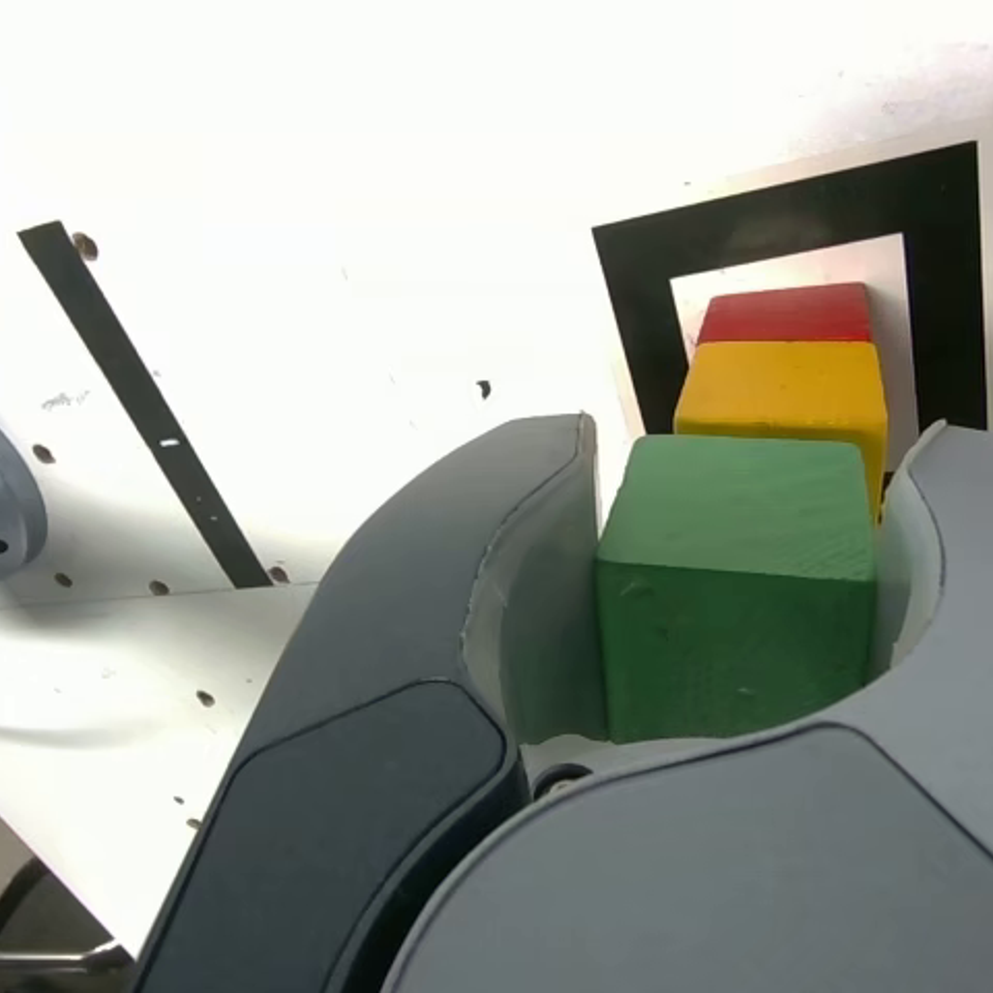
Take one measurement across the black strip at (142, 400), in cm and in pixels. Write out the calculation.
True span ≈ 14.8 cm
Endpoints: (37, 227), (256, 586)
Span in the image = √((256 - 37)² + (586 - 227)²) = 421 px
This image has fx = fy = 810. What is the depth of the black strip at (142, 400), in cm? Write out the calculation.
Depth = focal length × true span / span in the image = 810 × 14.8 / 421 = 28.5 cm
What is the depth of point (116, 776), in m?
0.442
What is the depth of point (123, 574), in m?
0.346
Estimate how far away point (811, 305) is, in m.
0.205
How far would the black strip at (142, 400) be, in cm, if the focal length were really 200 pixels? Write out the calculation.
Depth = focal length × true span / span in the image = 200 × 14.8 / 421 = 7.0 cm
